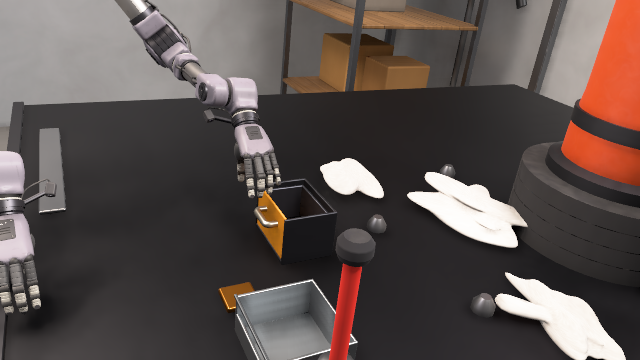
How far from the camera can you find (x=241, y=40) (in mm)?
4237

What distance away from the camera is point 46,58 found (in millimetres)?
3671

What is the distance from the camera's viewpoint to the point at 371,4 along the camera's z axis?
3.390 m

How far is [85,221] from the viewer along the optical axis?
123.2cm

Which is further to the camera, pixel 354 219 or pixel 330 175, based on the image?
pixel 330 175

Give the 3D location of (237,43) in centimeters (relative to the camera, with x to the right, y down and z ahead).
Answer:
(-68.7, -113.6, 423.4)

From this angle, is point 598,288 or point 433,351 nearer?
point 433,351

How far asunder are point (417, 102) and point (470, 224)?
116.4 cm

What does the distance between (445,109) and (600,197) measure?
1190mm

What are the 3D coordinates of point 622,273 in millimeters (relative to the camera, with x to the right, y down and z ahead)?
(720, 222, 1210)

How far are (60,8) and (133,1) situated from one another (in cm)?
274.7

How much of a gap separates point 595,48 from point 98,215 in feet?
9.591

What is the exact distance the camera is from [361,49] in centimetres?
357.3

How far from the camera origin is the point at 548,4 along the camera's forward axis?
326.0 cm

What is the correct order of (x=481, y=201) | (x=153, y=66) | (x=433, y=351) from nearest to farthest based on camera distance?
(x=433, y=351) → (x=481, y=201) → (x=153, y=66)

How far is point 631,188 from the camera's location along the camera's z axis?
1201 millimetres

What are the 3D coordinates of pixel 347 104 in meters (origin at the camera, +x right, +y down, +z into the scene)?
(0.123, -0.337, 2.271)

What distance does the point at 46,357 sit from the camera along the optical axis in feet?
2.811

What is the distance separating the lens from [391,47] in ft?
12.056

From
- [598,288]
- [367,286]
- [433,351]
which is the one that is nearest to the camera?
[433,351]

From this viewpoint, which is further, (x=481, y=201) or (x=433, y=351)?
(x=481, y=201)

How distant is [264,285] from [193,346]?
217 mm

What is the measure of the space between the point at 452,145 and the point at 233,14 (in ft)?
9.054
